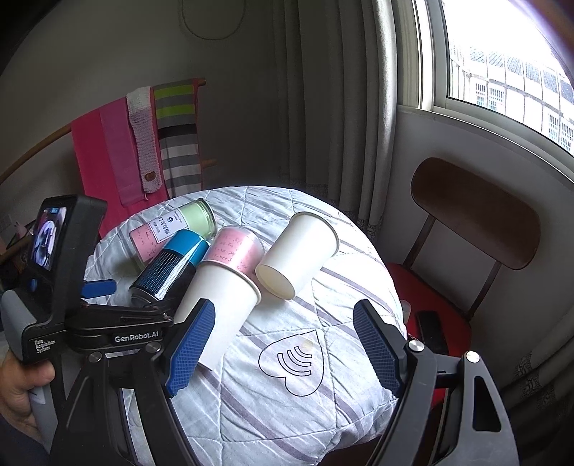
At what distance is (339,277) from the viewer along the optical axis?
0.265 m

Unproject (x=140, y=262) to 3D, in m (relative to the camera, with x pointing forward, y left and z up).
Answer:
(0.310, 0.235, -0.029)

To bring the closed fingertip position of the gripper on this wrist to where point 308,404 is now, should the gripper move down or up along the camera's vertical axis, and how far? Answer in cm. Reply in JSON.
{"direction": "down", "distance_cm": 9.5}

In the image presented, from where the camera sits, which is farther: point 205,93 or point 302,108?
point 205,93

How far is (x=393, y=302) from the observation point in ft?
0.790

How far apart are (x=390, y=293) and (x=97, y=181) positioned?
1.260 m

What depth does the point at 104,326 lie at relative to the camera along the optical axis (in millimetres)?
96

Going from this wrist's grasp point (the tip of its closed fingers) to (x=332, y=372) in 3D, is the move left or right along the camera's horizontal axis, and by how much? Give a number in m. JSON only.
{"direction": "right", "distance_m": 0.043}

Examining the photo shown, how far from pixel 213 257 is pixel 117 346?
0.140 meters

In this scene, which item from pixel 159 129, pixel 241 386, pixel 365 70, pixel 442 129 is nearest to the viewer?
pixel 241 386

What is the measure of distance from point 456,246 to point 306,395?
664 mm

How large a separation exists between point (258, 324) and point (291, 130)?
108.7 cm

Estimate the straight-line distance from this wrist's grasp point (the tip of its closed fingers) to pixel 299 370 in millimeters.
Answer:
88

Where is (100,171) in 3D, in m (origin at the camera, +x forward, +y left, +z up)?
(0.779, 0.914, 0.371)

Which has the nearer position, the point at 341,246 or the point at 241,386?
the point at 241,386

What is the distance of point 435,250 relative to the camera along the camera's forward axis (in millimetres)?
619

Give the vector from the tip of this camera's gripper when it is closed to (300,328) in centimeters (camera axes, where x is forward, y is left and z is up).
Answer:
(8.2, -1.7, -4.6)

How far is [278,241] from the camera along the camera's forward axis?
24.5 cm

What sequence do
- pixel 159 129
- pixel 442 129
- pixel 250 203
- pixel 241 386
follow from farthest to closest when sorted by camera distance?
pixel 159 129 > pixel 442 129 > pixel 250 203 > pixel 241 386

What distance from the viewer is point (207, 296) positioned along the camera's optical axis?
17.8 centimetres

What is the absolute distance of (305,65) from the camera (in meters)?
0.773

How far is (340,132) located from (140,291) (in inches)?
33.75

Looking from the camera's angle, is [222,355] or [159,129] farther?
[159,129]

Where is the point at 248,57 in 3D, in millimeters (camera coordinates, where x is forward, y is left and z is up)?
(1030, 226, 1221)

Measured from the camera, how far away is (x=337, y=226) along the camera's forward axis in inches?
14.02

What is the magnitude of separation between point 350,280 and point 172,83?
3.775 feet

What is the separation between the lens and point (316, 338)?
0.659 feet
